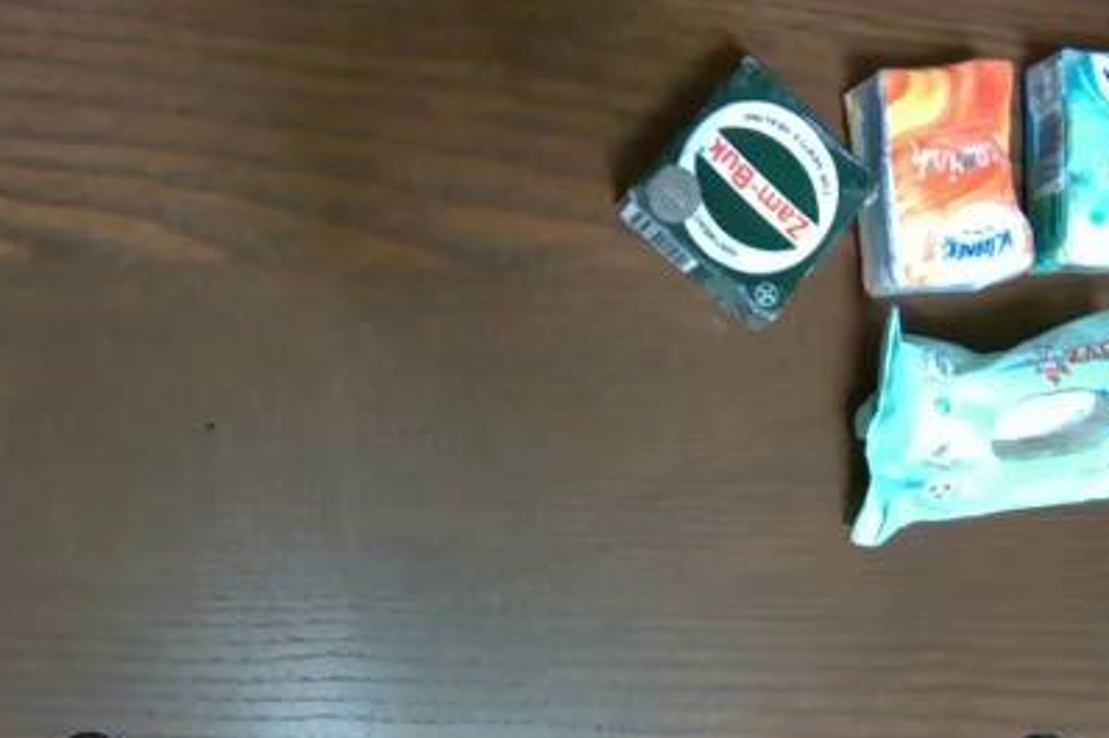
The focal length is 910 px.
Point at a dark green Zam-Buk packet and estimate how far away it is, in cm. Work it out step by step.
Pixel: (750, 193)
Edges: (685, 271), (817, 124)
Apparent size = √((817 - 685)² + (271 - 124)²) = 198 px
Real size ≈ 6.6 cm
Distance from the camera = focal length × real size / apparent size = 910 × 6.6 / 198 = 30.3 cm
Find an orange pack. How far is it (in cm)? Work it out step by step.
Pixel: (929, 115)
Edges: (928, 71), (951, 287)
Apparent size = √((951 - 928)² + (287 - 71)²) = 217 px
Real size ≈ 7.2 cm
Distance from the camera = focal length × real size / apparent size = 910 × 7.2 / 217 = 30.2 cm
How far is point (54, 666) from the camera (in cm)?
29.5
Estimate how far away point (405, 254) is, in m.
0.305
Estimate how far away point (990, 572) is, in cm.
34.5
